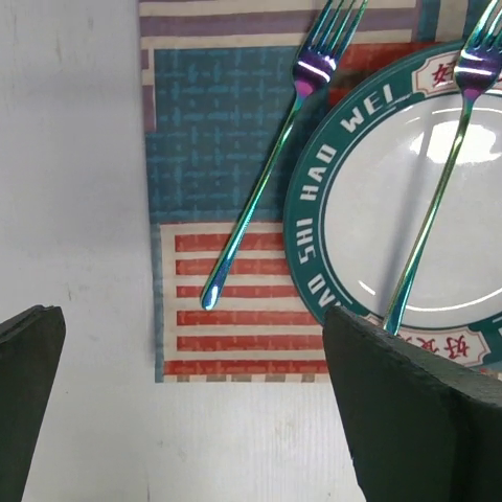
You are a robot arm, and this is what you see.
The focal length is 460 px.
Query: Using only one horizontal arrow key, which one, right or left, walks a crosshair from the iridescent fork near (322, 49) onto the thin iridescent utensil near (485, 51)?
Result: right
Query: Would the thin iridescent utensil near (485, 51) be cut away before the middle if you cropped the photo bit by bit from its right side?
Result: yes
